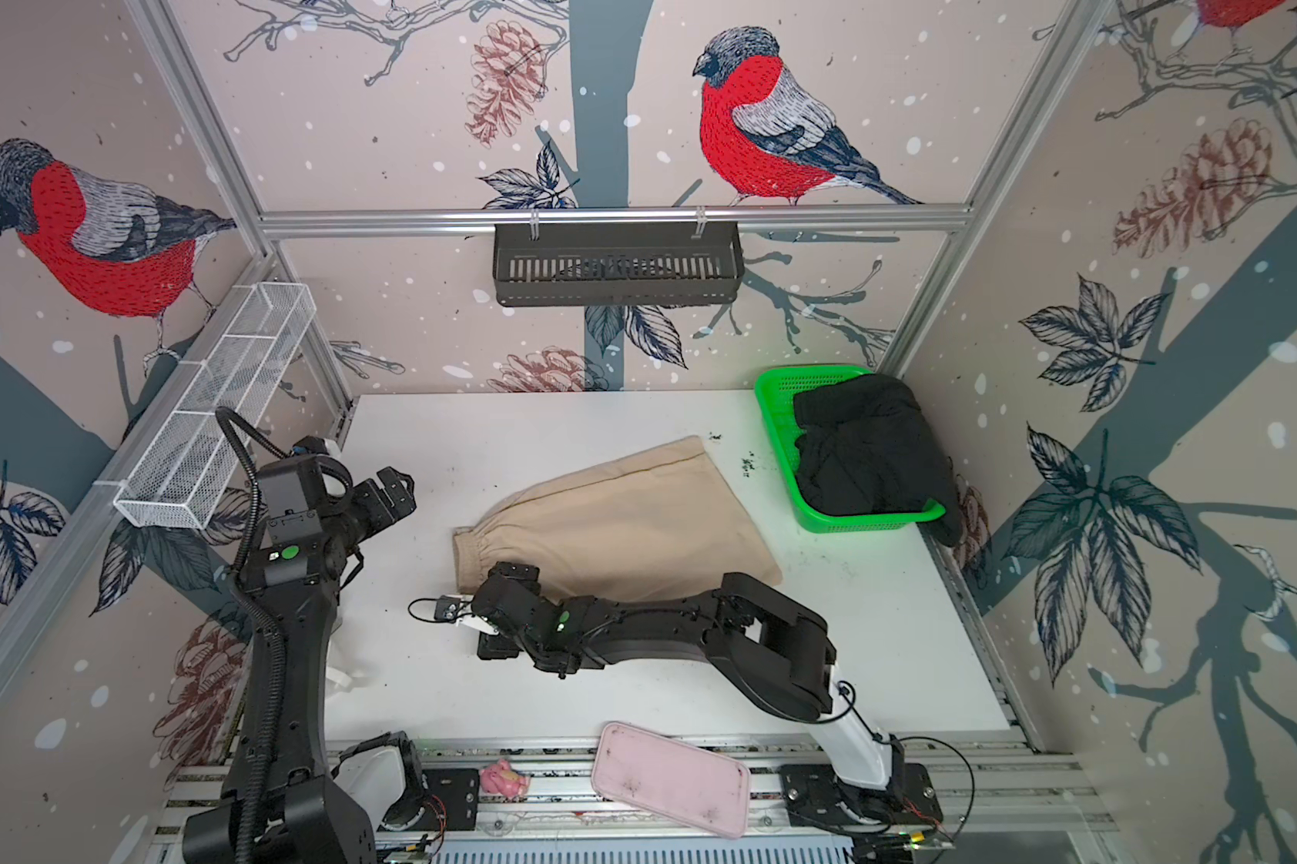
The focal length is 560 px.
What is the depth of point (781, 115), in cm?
85.4
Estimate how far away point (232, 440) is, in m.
0.571
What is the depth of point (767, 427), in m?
1.066
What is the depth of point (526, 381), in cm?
124.2
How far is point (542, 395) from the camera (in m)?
1.267
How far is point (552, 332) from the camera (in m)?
1.153
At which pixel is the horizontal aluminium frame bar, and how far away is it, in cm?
(507, 221), 92.7 cm
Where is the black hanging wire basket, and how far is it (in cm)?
(559, 263), 95.3 cm
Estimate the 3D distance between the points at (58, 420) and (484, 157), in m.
0.665
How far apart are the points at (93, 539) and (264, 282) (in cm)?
49.5
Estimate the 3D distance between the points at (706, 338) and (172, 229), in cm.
92.0
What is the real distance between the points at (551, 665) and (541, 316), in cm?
69.8
